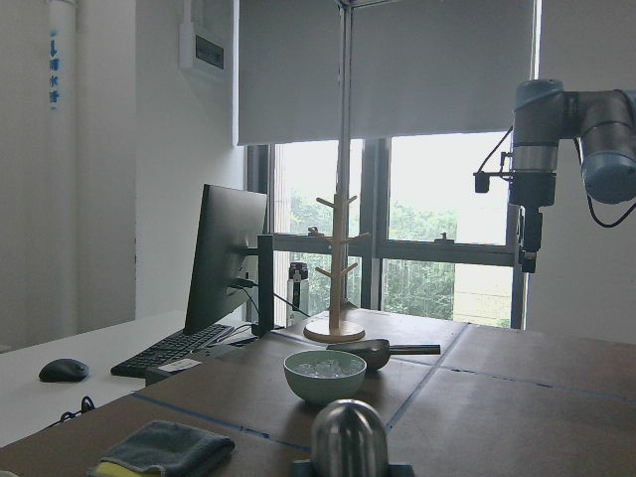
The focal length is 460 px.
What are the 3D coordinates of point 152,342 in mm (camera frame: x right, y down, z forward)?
(-483, 294, 1345)

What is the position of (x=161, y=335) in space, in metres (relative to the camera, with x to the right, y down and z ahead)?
(-0.483, 0.290, 1.422)

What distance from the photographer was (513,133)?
2.722 feet

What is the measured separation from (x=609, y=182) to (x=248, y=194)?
818mm

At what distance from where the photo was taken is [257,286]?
1.251m

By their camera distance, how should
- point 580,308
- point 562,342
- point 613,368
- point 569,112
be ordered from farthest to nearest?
point 580,308
point 562,342
point 613,368
point 569,112

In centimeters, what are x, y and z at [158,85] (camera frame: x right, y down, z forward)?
(-83.0, -80.6, 239.7)

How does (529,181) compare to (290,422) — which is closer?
(290,422)

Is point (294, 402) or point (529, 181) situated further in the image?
point (529, 181)

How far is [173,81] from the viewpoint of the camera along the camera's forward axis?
2495mm

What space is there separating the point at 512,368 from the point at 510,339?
224 mm

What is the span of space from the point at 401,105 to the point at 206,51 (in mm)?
1186

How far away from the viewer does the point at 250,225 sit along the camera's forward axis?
1.254m

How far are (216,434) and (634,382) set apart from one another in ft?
2.487

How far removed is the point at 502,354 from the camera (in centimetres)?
100.0

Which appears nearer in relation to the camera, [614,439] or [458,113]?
[614,439]

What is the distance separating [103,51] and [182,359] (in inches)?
74.37

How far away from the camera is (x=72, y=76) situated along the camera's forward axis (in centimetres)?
230.8

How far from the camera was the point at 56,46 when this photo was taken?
2287mm

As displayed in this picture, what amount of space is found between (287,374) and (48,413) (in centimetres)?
49.7

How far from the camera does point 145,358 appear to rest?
115.3 cm

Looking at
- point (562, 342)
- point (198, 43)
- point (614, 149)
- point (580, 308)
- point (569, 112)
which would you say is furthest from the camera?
point (198, 43)

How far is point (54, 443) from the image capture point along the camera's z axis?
57.9 cm
